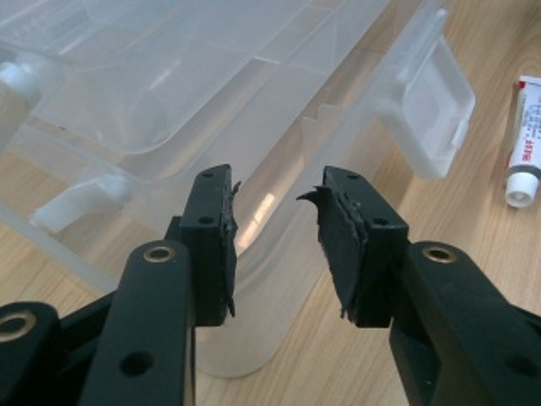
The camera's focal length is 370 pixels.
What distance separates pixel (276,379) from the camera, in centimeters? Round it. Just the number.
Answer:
18
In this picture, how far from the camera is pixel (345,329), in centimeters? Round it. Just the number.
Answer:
19
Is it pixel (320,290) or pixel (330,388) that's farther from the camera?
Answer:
pixel (320,290)
